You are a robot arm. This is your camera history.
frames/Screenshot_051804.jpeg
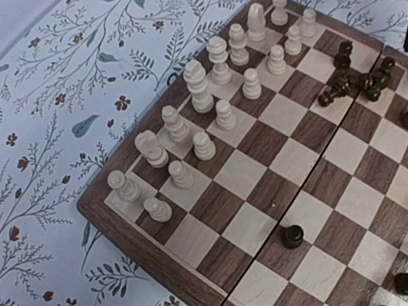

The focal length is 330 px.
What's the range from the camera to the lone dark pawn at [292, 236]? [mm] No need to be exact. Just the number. 197
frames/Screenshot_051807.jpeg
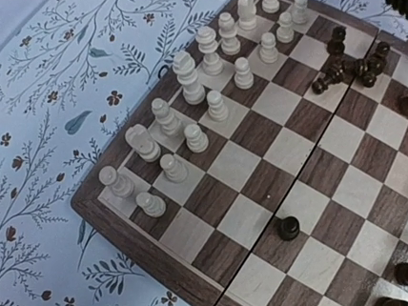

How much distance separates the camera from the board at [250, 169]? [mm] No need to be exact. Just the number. 234
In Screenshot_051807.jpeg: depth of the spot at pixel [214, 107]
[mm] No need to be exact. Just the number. 239
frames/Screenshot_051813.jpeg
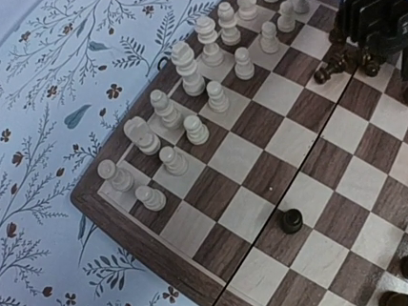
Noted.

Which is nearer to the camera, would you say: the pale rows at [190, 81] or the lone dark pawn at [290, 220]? lone dark pawn
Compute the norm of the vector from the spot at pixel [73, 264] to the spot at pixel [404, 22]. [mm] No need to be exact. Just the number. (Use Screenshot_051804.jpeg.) 429
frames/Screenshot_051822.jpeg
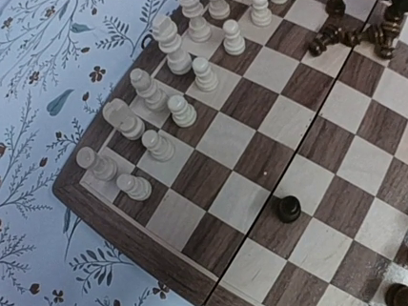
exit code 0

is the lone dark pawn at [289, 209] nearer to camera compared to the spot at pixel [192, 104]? yes
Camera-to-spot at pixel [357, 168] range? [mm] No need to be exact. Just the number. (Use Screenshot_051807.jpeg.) 219
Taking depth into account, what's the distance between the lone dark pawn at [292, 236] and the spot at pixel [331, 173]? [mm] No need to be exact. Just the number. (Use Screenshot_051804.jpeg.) 63
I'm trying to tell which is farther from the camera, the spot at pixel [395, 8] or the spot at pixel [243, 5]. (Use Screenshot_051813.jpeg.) spot at pixel [243, 5]
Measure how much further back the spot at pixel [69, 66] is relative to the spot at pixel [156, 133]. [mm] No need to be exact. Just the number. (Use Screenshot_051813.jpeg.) 82
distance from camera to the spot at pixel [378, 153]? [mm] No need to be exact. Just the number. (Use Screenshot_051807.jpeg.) 219
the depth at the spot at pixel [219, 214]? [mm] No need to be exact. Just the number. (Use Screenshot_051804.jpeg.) 232
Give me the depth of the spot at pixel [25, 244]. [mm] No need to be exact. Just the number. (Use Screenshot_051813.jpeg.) 272
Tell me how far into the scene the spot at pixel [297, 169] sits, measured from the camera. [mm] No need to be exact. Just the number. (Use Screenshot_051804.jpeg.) 235
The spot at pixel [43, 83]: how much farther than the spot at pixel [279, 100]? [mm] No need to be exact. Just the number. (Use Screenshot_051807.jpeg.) 92
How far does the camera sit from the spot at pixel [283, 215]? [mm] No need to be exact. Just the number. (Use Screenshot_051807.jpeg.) 217
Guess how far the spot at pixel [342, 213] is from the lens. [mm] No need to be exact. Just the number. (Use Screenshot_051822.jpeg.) 183
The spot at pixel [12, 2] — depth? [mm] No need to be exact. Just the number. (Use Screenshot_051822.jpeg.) 359
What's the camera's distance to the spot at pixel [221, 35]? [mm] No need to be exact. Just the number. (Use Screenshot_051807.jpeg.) 257
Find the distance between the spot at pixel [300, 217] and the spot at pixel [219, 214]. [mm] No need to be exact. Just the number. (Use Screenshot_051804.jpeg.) 58
